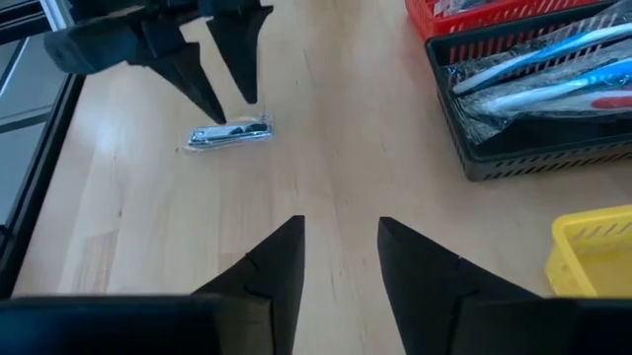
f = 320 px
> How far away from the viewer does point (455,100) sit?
238 mm
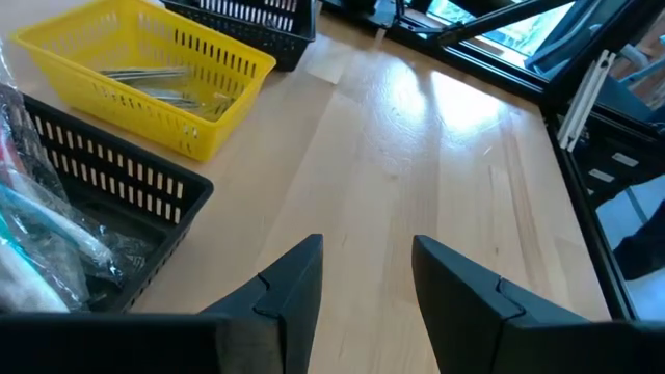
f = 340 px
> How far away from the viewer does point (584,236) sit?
390 mm
